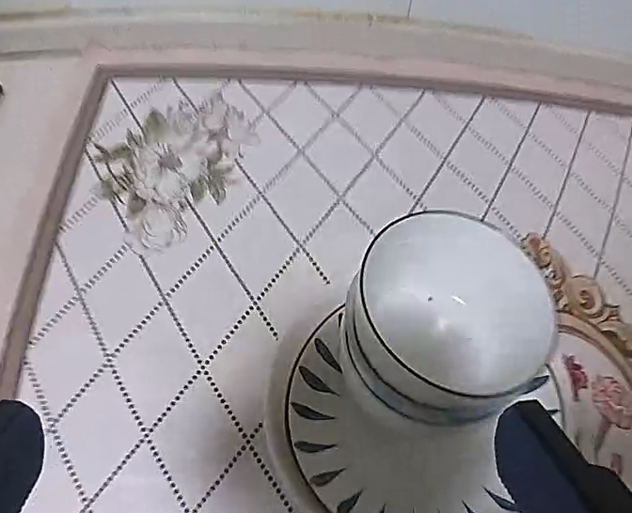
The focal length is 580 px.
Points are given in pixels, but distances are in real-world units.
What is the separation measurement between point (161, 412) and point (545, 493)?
0.311 m

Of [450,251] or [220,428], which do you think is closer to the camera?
[450,251]

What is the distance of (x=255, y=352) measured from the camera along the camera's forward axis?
0.397 metres

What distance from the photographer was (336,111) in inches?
21.64

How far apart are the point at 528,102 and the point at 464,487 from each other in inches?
16.93

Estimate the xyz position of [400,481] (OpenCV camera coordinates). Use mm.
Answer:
(53, 138, 332)

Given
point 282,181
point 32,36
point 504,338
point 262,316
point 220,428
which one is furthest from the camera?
point 32,36

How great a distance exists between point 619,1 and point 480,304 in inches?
17.75

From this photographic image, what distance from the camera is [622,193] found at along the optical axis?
52.8cm

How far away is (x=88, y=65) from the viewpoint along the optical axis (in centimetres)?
56.5

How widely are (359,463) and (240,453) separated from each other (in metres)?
0.077

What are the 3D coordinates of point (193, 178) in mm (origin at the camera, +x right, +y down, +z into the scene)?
(-105, -68, 486)

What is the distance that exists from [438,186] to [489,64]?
21.0 centimetres

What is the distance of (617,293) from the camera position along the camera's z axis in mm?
455

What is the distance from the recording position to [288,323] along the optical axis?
413mm

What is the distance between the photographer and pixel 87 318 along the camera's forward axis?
1.308 ft

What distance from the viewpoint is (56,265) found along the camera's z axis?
42.3 cm

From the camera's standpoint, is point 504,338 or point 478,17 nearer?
point 504,338

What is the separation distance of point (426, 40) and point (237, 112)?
0.225 meters

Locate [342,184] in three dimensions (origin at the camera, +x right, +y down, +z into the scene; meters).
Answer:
(0.023, -0.062, 0.495)

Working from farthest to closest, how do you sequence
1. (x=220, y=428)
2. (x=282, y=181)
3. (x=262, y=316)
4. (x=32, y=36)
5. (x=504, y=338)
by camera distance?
(x=32, y=36) > (x=282, y=181) > (x=262, y=316) > (x=220, y=428) > (x=504, y=338)

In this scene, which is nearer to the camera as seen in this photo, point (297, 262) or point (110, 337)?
point (110, 337)

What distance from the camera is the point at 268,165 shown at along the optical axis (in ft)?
1.643
